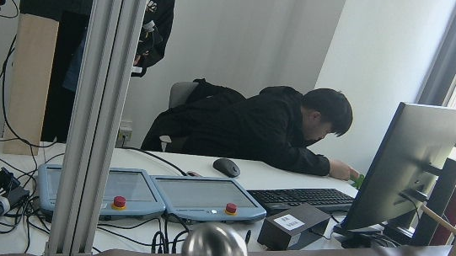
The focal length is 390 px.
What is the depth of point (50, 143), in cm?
125.5
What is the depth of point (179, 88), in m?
2.098
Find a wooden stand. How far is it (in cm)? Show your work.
Position in the image: (37, 32)
Opposite edges: (20, 137), (39, 17)
Span in pixels = √((39 − 20)² + (137 − 17)²) = 121 px
True span ≈ 33.7 cm
Depth = focal length × true span ÷ span in pixels = 390 × 33.7 ÷ 121 = 108.6 cm
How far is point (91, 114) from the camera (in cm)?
53.5
